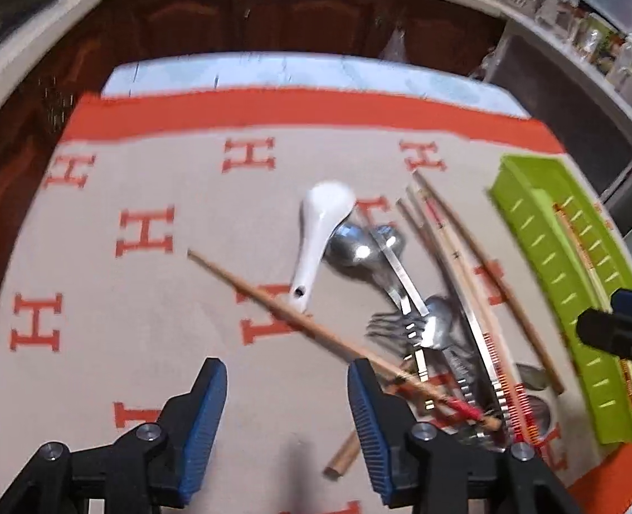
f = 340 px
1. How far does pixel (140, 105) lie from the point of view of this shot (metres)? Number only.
0.319
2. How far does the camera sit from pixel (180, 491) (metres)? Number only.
0.058
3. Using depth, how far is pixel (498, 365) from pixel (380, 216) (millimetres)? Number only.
150
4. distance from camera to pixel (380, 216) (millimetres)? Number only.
279
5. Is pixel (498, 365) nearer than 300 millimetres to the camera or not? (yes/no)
yes
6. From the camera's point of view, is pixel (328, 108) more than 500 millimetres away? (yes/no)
no
